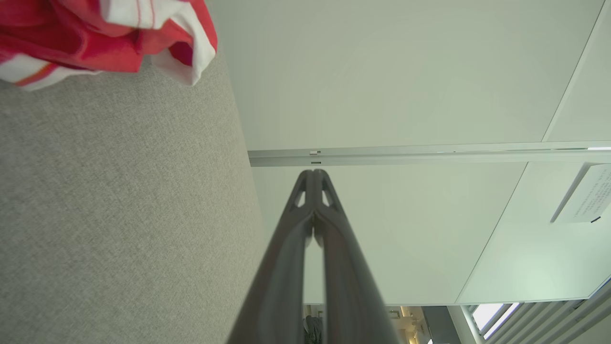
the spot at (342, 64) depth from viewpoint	65 cm
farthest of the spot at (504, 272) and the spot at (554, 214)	the spot at (504, 272)
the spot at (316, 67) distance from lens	66 cm
